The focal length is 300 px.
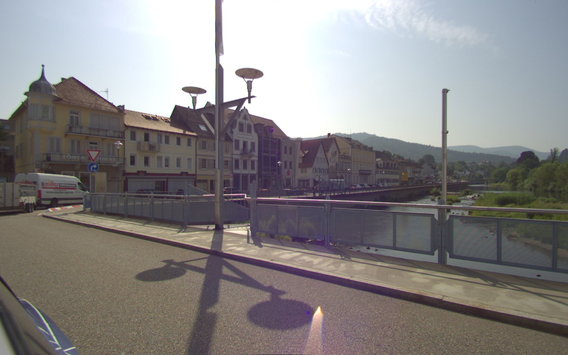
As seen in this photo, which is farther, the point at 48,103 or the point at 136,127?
the point at 136,127

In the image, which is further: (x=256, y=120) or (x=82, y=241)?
(x=256, y=120)

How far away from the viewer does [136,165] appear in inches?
1515

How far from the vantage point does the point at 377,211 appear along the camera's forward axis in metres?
5.82

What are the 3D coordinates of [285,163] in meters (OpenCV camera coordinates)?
(1.38, -2.77, 66.11)

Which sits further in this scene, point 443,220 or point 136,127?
point 136,127

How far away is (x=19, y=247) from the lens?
721 cm

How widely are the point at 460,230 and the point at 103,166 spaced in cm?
3715

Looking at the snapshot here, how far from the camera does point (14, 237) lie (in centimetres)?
881

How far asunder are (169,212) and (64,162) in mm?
27691

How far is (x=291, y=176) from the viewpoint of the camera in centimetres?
6768

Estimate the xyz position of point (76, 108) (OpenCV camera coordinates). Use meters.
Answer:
(-22.43, -7.34, 32.57)

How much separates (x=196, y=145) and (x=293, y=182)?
120 ft

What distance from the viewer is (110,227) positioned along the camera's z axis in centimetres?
996

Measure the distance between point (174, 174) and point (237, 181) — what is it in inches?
534

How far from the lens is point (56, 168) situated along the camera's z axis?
103 ft

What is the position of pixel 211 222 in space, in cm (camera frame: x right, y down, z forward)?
(-229, 149, 995)

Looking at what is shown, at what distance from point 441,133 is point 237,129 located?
5029 cm

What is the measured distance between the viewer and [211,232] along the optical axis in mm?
27126

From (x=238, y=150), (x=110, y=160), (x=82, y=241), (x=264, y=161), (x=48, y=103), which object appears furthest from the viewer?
(x=264, y=161)

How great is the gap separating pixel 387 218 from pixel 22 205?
19788 millimetres

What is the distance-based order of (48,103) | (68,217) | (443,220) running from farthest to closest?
(48,103), (68,217), (443,220)

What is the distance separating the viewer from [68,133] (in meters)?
31.9
